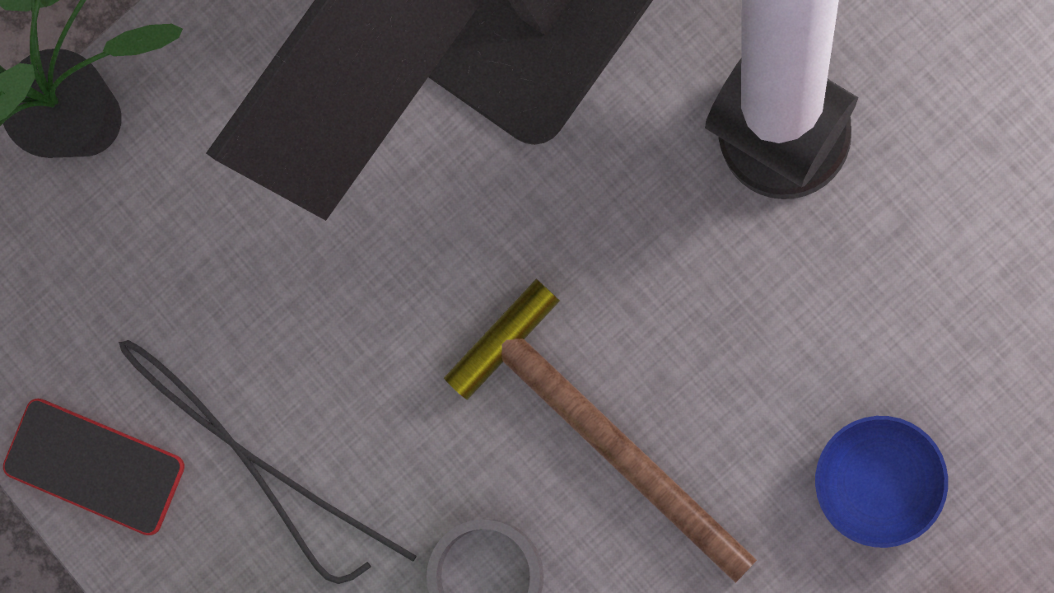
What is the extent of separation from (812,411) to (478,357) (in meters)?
0.271

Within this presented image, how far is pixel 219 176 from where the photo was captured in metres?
1.929

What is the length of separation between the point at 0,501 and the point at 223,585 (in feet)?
2.815

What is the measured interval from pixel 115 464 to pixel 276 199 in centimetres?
25.6

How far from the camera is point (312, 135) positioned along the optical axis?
1608 millimetres

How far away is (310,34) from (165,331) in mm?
518

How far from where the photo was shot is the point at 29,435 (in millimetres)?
1924

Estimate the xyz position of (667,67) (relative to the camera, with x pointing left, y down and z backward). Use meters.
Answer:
(-0.115, -0.187, -1.885)

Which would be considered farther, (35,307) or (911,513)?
(35,307)

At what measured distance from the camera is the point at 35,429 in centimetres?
192.3

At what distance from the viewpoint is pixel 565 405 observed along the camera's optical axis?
1.845 metres

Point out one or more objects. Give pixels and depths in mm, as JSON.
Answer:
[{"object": "hammer", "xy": [590, 423], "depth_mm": 1841}]

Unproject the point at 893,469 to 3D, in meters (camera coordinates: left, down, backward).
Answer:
(-0.290, 0.137, -1.825)

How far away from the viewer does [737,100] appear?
1730 millimetres

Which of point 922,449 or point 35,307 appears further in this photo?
point 35,307

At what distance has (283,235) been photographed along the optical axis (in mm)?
1917

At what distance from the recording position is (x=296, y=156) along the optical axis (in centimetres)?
160.6
